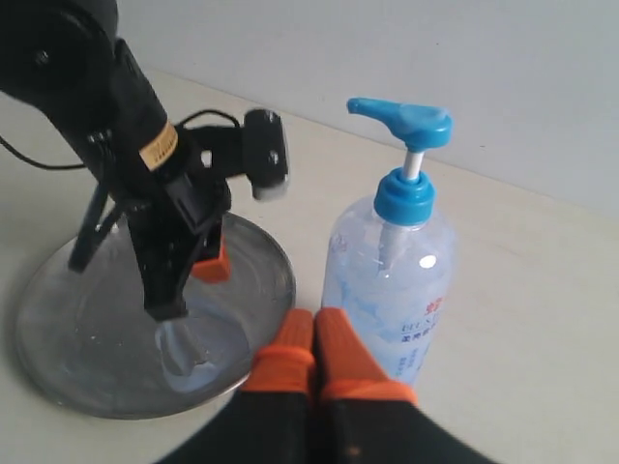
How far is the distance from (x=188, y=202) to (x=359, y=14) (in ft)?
1.424

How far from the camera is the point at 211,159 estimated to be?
34.4 centimetres

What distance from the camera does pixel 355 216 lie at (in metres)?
0.317

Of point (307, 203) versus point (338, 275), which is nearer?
point (338, 275)

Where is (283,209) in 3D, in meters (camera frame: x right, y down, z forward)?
(-0.031, -0.005, 0.601)

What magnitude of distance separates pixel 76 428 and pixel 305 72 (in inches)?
21.72

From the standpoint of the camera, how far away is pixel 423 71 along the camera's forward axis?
640 mm

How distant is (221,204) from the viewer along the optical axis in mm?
349

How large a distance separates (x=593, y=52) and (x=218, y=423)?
603 mm

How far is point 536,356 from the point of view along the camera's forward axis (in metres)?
0.458

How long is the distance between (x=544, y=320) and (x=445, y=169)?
267 millimetres

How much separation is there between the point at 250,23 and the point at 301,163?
237 millimetres

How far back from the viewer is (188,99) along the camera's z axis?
803 millimetres

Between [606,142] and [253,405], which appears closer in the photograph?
[253,405]

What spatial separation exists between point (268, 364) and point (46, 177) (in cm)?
62.9

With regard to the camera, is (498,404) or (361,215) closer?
(361,215)

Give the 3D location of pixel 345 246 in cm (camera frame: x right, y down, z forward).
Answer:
(2.5, 2.2, 31.4)

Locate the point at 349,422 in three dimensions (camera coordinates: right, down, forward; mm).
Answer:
(6, 31, 71)

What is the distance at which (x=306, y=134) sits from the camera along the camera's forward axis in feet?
2.430

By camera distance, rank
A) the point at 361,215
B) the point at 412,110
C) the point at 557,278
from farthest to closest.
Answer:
the point at 557,278 → the point at 361,215 → the point at 412,110

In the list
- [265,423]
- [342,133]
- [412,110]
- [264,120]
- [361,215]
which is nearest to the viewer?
[265,423]

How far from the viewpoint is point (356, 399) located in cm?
7.7

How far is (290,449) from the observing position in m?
0.064
